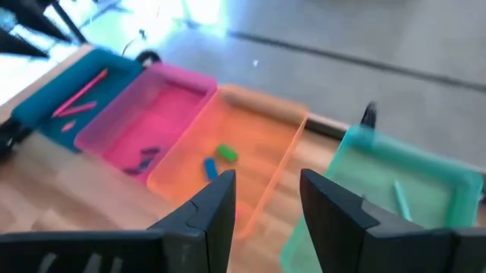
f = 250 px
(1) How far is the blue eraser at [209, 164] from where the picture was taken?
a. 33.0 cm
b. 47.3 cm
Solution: b. 47.3 cm
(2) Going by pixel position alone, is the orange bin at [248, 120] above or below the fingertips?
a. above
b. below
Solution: a. above
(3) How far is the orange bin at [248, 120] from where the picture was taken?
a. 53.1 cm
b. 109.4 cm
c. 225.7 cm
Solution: a. 53.1 cm
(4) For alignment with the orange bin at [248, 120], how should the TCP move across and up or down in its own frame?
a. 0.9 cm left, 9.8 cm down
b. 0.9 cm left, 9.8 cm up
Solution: a. 0.9 cm left, 9.8 cm down
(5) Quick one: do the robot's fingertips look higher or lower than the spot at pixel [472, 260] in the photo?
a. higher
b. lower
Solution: a. higher
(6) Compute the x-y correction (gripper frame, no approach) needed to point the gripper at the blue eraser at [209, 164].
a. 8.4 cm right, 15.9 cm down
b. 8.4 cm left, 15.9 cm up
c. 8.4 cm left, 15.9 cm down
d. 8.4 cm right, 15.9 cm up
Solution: c. 8.4 cm left, 15.9 cm down
